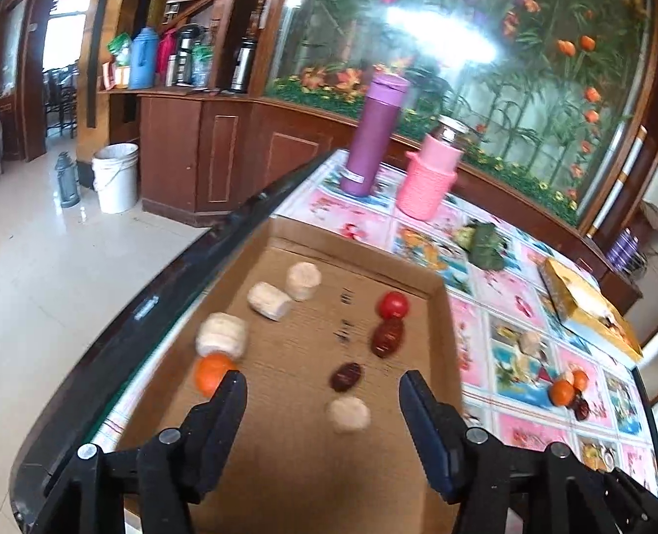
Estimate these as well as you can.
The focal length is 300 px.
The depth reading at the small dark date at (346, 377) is 21.2 cm.
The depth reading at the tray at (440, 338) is 27.1 cm.
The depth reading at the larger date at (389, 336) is 24.7 cm.
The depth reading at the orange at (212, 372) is 17.6 cm.
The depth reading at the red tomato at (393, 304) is 28.1 cm.
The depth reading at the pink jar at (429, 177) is 46.4 cm.
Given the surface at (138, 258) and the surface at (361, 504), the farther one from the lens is the surface at (138, 258).
